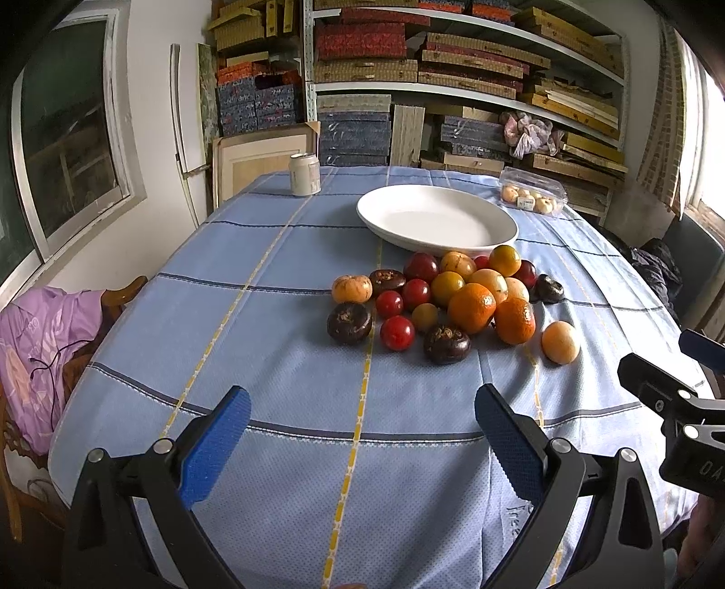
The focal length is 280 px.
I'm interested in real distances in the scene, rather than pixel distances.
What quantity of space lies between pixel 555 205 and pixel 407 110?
1.063 m

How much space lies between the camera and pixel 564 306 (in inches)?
11.23

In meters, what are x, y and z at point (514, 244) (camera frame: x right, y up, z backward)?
(0.246, 0.104, -0.401)

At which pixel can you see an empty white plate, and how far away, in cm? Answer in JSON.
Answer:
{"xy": [437, 220], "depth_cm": 43.8}

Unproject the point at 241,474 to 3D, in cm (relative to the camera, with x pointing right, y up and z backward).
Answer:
(-8.5, -11.5, -15.6)

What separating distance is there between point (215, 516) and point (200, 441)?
0.408 feet

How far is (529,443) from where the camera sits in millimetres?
67

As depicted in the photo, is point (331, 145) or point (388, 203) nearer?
point (388, 203)

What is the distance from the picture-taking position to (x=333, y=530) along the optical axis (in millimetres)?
131

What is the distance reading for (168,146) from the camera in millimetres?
987

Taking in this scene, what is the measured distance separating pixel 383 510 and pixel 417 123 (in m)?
1.570

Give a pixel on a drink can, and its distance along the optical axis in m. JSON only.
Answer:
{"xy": [304, 174], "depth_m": 0.512}

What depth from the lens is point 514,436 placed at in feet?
0.244

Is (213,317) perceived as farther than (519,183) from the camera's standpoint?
No

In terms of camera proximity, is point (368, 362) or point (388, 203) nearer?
point (368, 362)

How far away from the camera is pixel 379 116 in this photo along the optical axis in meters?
1.207

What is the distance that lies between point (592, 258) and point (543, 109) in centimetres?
125.6

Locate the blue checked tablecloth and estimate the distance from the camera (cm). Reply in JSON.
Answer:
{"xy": [281, 362], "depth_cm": 23.5}

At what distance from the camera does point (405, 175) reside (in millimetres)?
668

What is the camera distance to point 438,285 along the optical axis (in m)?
0.275
